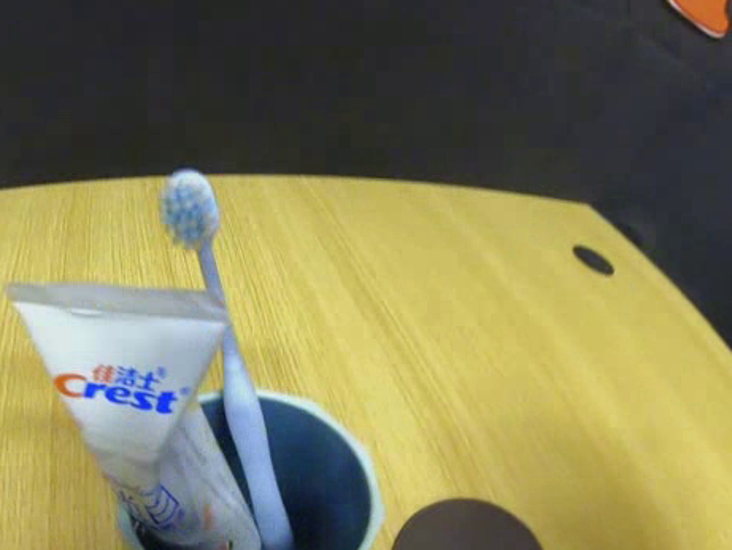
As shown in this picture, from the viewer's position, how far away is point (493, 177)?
582mm

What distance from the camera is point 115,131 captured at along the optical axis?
0.403 m

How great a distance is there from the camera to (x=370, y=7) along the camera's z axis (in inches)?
15.84

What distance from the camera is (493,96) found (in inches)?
19.96

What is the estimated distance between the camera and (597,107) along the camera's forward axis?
532 mm

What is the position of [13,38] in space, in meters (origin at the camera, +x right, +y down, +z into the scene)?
(-0.260, -0.245, 0.306)

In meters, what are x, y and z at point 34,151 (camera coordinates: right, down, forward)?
(-0.285, -0.144, 0.380)

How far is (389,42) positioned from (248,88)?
140 mm

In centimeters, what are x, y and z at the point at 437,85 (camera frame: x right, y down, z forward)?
(8.2, -21.6, 47.9)

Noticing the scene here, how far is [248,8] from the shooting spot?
37.2cm

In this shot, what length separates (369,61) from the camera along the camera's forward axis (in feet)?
1.450

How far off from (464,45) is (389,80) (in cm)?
9.2

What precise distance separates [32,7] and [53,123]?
0.129m

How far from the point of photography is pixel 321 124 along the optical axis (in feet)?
1.558

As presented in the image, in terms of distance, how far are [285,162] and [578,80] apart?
35.6 centimetres

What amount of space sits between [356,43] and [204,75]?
0.457ft

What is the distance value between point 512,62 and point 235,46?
0.920 feet

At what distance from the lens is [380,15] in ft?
1.345
